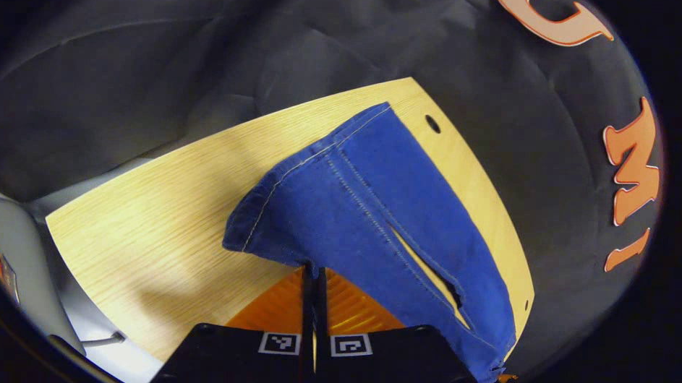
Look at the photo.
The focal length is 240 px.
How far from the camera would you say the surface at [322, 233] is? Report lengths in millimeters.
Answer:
approx. 213 mm
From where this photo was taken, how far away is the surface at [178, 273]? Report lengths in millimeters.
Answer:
approx. 125 mm
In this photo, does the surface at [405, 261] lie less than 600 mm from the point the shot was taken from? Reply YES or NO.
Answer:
YES
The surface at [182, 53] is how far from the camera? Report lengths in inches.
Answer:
approx. 13.4 in
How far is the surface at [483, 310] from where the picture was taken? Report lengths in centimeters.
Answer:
approx. 32.8 cm
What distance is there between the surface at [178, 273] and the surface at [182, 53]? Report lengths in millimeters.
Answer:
approx. 528 mm
